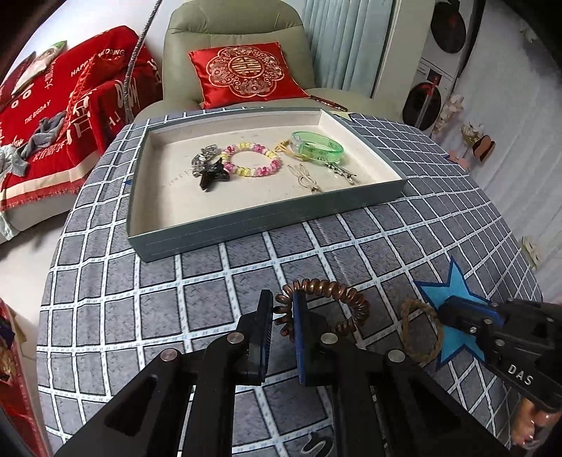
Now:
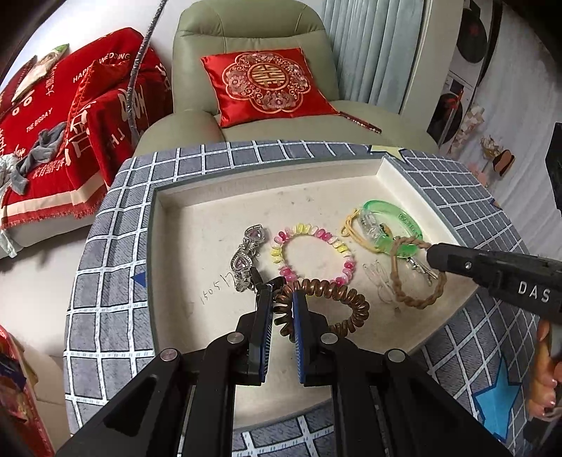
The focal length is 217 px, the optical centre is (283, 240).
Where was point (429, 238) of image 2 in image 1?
[357, 159]
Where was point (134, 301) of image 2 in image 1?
[123, 194]
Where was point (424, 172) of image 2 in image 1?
[369, 128]
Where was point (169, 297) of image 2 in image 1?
[148, 184]
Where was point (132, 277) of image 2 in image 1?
[124, 182]
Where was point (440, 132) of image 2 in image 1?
[416, 117]
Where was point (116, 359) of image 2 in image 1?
[100, 230]
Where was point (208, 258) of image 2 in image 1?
[178, 164]
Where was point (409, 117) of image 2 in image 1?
[381, 102]
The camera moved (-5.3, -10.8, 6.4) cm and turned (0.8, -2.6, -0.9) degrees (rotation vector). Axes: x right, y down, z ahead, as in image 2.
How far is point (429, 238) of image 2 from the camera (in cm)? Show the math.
Match in image 1: (357, 159)
Lens distortion: too large to triangulate
Depth: about 22.0 cm
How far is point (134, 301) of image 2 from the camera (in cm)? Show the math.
Match in image 1: (123, 194)
Lens distortion: too large to triangulate
Depth: about 14.9 cm
